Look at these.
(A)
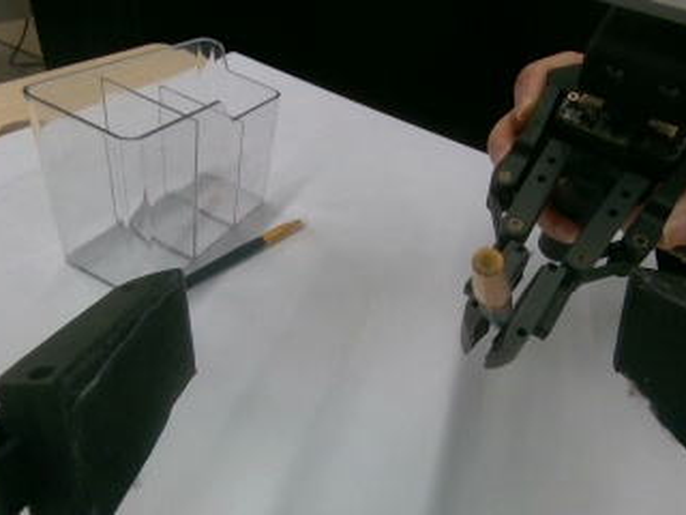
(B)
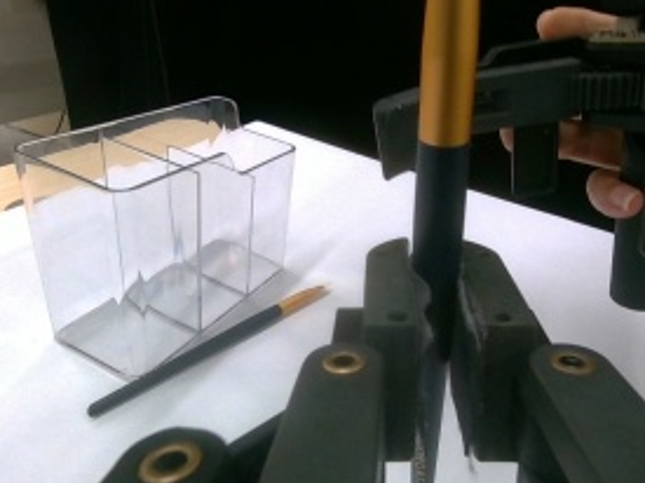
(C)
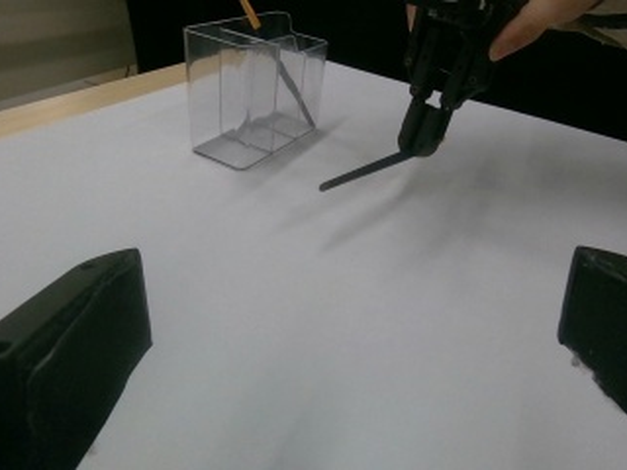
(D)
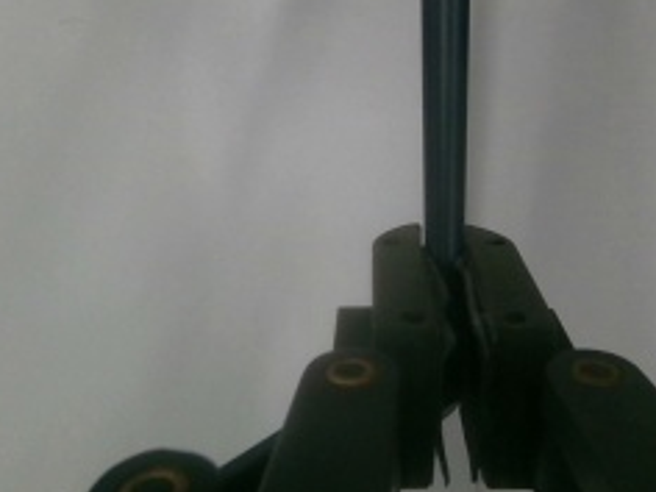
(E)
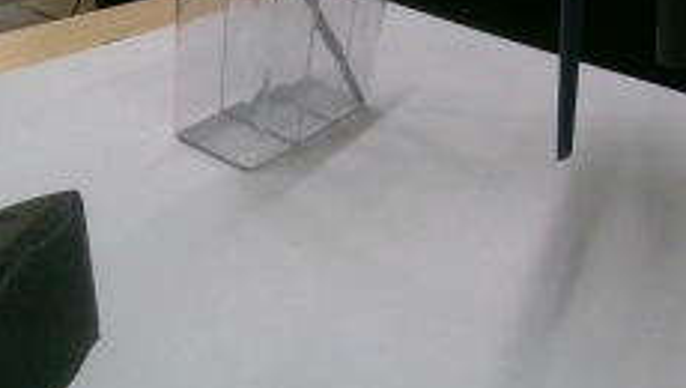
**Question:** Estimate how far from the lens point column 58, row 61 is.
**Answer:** 42.3 cm

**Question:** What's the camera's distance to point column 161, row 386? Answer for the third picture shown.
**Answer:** 19.4 cm

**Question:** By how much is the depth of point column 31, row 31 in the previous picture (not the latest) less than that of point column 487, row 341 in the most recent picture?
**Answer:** 8.2 cm

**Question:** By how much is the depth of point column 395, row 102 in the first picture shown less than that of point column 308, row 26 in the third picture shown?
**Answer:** 17.8 cm

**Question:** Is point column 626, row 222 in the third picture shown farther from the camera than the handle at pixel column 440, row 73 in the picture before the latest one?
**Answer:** yep

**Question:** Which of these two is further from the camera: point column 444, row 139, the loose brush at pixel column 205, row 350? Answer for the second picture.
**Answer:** the loose brush at pixel column 205, row 350

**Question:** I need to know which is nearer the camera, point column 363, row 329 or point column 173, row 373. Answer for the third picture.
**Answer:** point column 173, row 373

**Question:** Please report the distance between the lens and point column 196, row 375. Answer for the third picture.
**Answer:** 20.1 cm

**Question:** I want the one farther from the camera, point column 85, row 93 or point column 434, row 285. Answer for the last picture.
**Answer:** point column 85, row 93

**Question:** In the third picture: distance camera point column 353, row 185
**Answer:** 35.7 cm

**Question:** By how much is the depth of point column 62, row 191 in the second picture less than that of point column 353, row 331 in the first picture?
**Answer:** 6.6 cm

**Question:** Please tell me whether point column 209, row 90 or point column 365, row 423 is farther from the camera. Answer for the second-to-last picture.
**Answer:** point column 209, row 90

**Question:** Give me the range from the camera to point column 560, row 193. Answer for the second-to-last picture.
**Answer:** 17.1 cm

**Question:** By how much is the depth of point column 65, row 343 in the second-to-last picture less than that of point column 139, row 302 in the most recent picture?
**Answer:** 9.9 cm

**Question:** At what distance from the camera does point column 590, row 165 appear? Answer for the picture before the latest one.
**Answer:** 17.4 cm

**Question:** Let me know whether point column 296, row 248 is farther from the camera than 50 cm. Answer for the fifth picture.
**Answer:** nope

